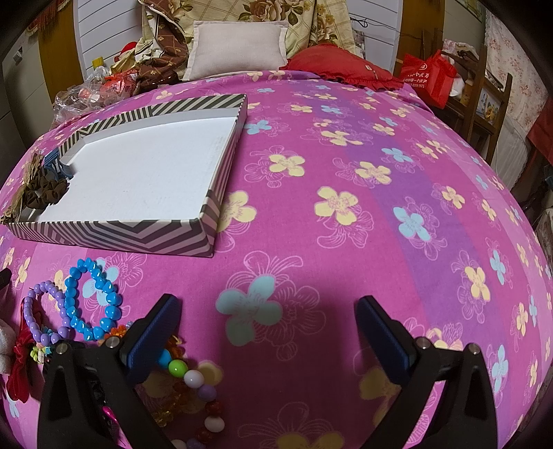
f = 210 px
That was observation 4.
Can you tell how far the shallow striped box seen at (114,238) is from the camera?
126 mm
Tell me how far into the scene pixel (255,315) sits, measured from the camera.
112 mm
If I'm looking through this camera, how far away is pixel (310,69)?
503 mm
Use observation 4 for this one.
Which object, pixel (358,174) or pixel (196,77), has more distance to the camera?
Pixel (196,77)
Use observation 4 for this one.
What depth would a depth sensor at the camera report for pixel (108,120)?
242 mm
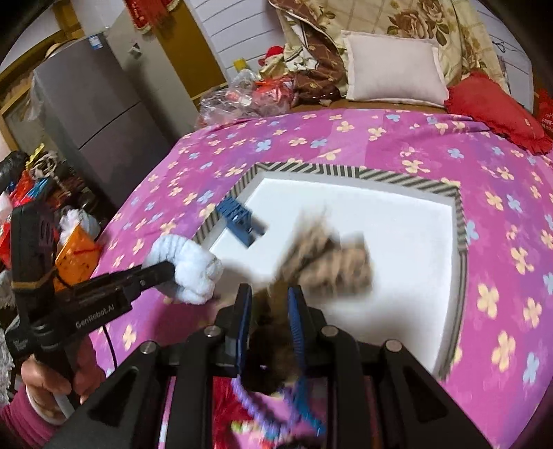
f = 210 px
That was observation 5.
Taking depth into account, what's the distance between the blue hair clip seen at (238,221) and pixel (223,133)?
558 mm
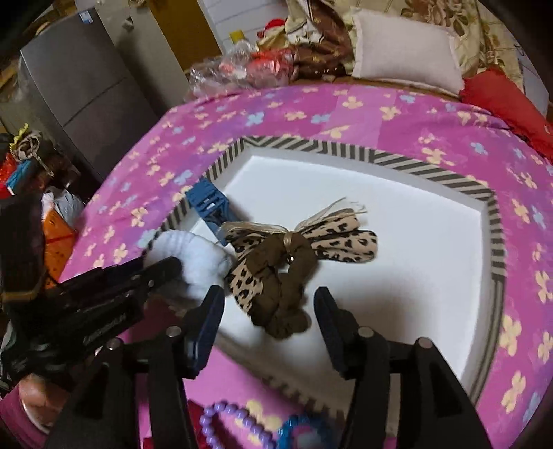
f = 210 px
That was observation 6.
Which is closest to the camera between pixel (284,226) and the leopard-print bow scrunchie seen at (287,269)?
The leopard-print bow scrunchie seen at (287,269)
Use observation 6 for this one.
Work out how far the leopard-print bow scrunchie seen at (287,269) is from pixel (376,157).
153 mm
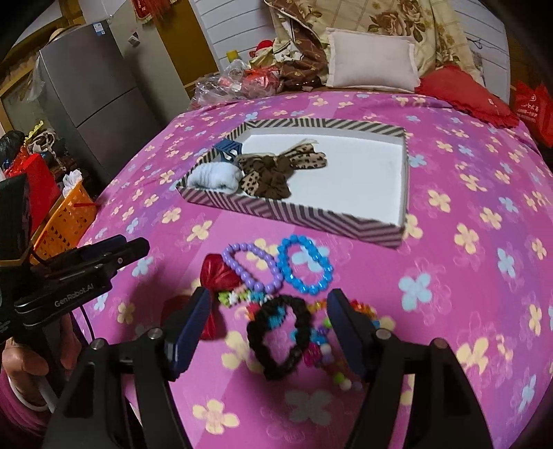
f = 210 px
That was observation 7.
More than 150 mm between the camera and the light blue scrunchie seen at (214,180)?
Yes
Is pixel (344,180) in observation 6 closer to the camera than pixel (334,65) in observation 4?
Yes
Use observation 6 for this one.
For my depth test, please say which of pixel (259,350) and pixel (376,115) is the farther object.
Pixel (376,115)
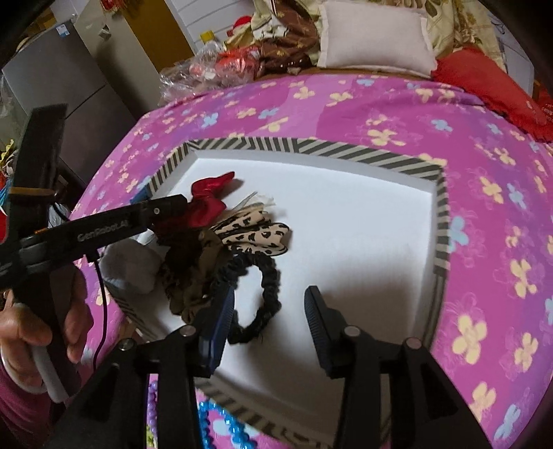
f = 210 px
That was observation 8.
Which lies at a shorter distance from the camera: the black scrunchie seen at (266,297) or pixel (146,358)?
Pixel (146,358)
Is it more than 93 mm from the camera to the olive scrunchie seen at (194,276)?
Yes
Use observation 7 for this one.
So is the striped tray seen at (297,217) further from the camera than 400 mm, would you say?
No
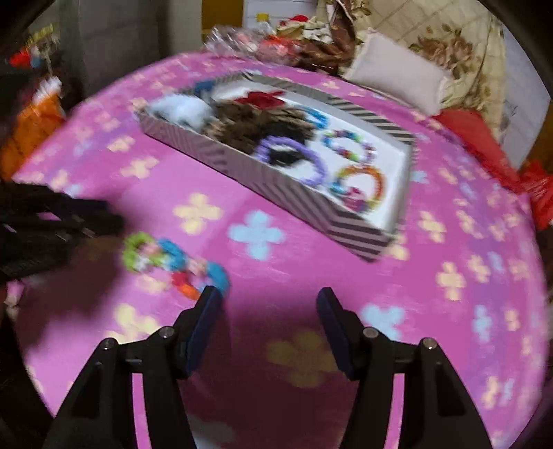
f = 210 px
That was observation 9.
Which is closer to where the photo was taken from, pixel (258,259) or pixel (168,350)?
Pixel (168,350)
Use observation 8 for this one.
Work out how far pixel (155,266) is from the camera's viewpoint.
192 mm
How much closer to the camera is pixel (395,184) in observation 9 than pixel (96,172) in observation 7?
776 mm
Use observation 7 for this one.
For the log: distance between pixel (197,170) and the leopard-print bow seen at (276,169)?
124 mm
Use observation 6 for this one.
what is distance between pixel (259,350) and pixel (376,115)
378 mm
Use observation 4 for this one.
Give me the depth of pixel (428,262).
129 mm
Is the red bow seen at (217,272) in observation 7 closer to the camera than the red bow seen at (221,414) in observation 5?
No
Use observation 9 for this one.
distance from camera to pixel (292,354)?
113 mm
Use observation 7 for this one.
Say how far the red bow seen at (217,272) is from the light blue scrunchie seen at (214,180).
150 mm
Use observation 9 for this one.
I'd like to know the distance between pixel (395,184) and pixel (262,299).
196 mm
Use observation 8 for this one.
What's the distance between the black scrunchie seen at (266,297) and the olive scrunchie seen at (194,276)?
62 mm
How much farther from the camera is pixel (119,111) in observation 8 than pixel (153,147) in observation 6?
427 mm
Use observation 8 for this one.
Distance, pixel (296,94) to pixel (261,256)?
353 mm
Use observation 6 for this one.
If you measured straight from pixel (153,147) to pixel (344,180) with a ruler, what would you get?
533 mm
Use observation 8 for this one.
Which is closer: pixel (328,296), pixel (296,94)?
Pixel (328,296)
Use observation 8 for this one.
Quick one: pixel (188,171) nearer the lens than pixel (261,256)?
No
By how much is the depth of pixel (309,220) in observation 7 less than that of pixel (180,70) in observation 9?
243 mm
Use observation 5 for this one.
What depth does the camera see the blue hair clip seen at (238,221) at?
264 mm
